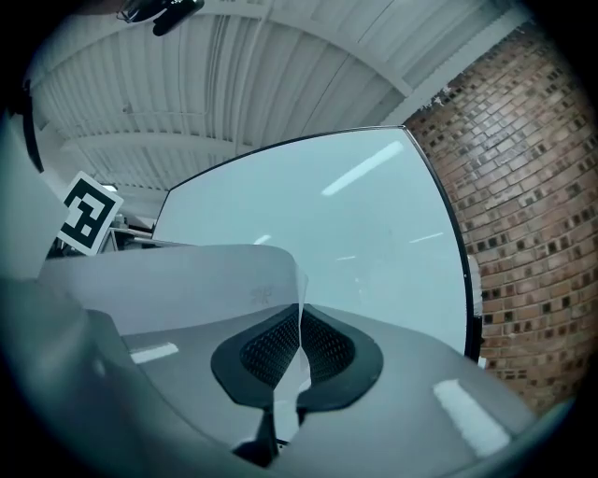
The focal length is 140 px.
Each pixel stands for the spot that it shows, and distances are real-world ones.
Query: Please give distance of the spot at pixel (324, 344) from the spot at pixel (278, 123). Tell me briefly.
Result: Around 74.4 inches, point to point.
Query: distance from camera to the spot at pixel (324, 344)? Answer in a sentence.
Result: It's 3.1 inches away.
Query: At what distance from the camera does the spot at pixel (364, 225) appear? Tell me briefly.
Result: About 10.6 inches.
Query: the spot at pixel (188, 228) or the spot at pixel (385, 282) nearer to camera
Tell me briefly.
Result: The spot at pixel (385, 282), by the look of it.
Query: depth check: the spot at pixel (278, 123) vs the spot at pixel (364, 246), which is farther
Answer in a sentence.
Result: The spot at pixel (278, 123), it's more distant.
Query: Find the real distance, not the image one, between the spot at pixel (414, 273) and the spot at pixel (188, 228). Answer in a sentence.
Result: They're about 26.2 inches apart.
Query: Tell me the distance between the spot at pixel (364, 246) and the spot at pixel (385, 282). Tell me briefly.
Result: Somewhere around 3.0 inches.
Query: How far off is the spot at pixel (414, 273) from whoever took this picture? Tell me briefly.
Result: Looks like 8.4 inches.
